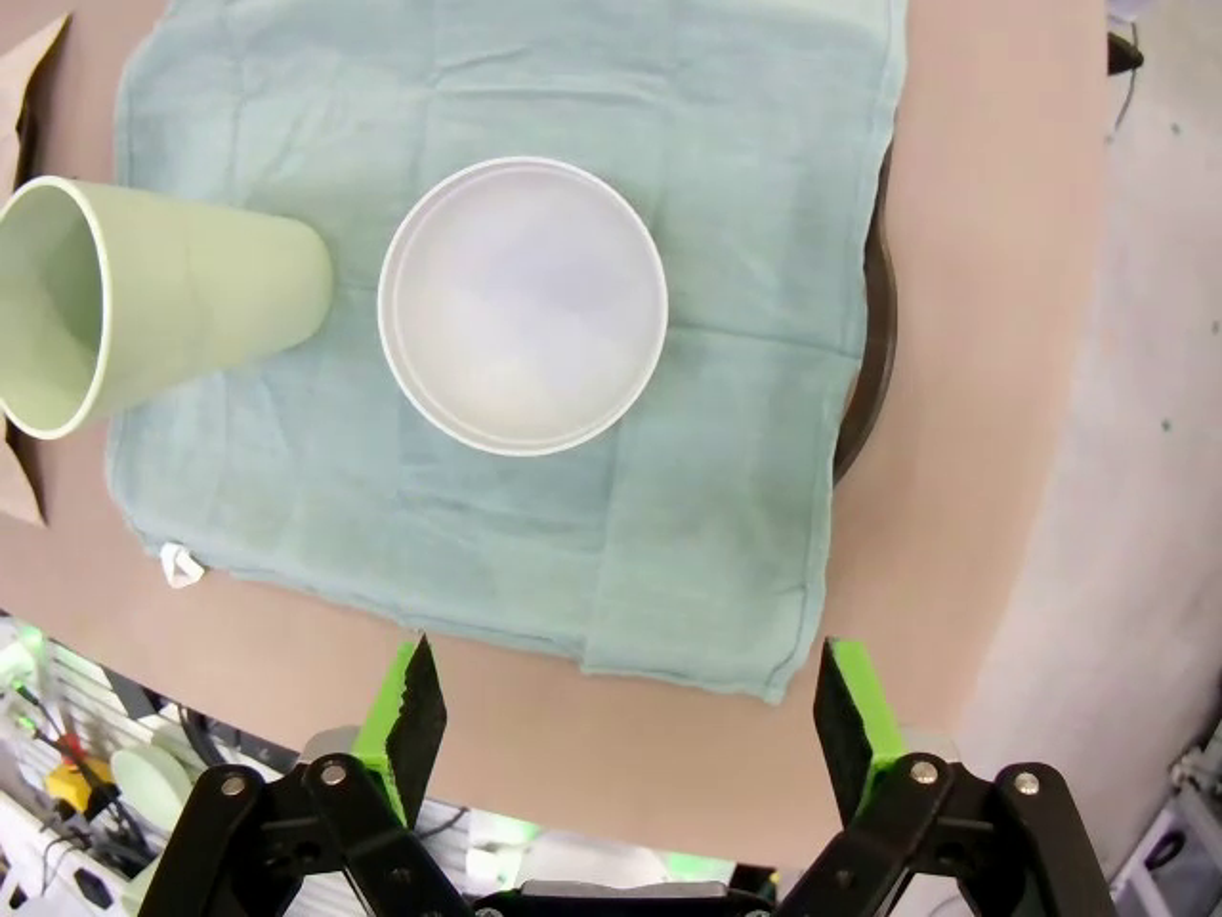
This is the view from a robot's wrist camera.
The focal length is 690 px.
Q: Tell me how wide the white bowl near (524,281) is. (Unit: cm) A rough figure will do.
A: 12cm
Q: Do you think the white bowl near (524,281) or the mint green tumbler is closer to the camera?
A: The mint green tumbler
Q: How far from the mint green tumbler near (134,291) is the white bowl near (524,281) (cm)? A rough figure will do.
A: 16cm
